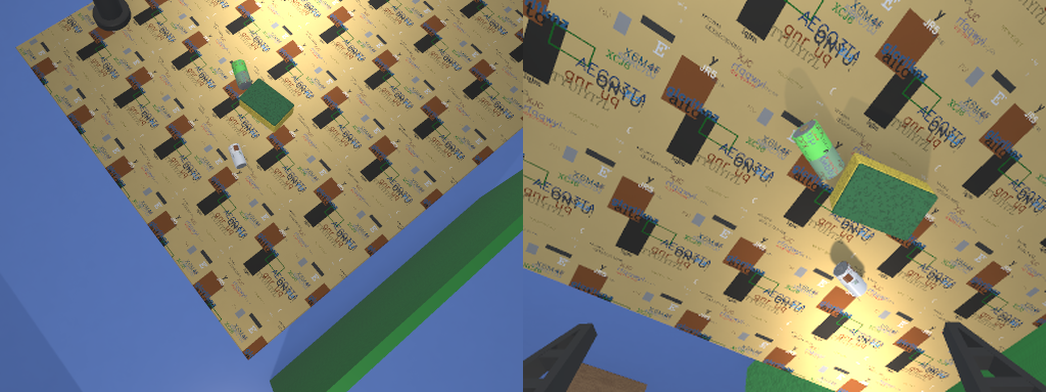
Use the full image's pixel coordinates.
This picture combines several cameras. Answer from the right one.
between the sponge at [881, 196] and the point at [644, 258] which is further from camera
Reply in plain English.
Of the sponge at [881, 196] and the point at [644, 258], the one farther from the camera is the point at [644, 258].
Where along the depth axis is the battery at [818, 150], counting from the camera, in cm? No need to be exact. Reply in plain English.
The battery at [818, 150] lies at roughly 38 cm from the camera.
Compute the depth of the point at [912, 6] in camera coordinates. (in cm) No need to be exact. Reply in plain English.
The distance between the lens and the point at [912, 6] is 34 cm.
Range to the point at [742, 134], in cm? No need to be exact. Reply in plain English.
Measured from the camera, the point at [742, 134] is 41 cm away.
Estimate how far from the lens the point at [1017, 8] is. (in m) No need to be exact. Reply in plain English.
The point at [1017, 8] sits 0.34 m from the camera.
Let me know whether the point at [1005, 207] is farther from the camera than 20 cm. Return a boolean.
true
